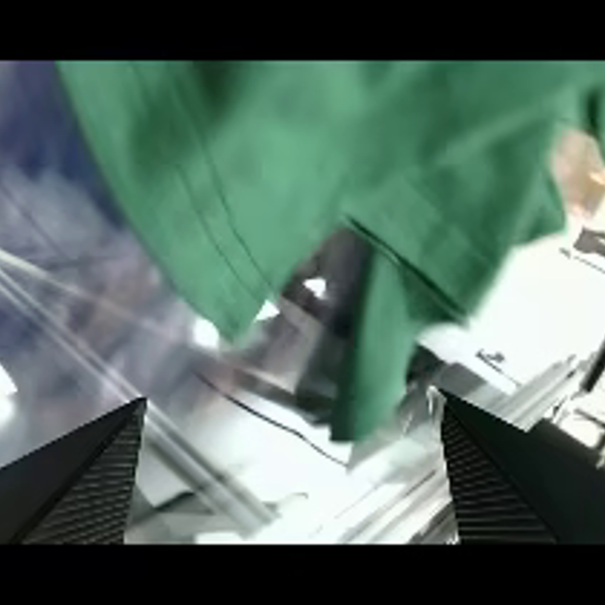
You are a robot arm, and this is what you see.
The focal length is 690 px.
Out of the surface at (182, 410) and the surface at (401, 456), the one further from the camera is the surface at (401, 456).
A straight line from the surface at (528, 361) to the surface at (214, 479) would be 44.3 centimetres long.
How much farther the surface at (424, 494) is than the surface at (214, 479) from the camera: 25.5 centimetres.
